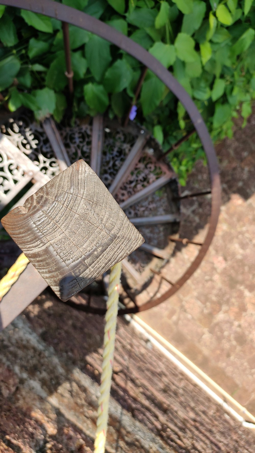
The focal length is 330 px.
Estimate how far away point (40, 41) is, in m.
1.513
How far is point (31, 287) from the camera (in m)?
0.910
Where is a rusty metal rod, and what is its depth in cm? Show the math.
Location: (67, 57)
Endpoints: (65, 22), (71, 93)
Span in the image = √((71 − 65)² + (93 − 22)²) = 71 px
Actual span ≈ 30.0 cm
Depth = focal length × actual span / span in the image = 330 × 30.0 / 71 = 139.4 cm
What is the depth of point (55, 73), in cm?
156.5
